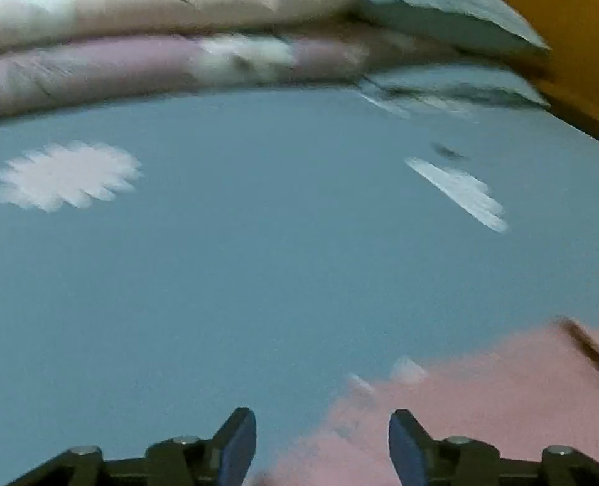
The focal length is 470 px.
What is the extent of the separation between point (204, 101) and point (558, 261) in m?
0.460

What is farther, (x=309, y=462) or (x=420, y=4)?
(x=420, y=4)

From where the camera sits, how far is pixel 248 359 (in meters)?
0.239

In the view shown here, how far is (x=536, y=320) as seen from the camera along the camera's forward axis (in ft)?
0.888

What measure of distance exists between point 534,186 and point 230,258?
321 mm

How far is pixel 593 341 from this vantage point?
0.833 ft

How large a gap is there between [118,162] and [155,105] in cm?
18.1

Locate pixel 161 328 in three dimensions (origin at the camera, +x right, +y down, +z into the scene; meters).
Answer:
(-0.079, 0.047, 0.254)

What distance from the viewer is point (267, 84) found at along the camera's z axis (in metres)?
0.661

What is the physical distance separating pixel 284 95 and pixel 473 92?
13.06 inches

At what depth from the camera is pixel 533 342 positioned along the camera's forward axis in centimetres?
25.2

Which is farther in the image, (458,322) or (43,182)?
(43,182)

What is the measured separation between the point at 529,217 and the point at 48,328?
386 mm

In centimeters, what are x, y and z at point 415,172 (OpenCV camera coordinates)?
(10.9, -6.9, 43.6)

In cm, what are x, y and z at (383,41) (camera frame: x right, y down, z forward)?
(13.6, -34.7, 73.5)

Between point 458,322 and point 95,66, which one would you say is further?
point 95,66

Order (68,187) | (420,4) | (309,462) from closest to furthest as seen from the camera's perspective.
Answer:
(309,462), (68,187), (420,4)

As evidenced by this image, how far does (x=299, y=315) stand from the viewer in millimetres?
268

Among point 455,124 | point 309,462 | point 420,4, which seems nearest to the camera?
point 309,462

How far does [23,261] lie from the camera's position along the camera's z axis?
300mm

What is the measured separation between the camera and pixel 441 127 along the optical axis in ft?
1.825

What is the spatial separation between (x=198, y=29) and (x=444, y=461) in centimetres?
68.5

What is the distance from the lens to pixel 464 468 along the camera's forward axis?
0.084 metres
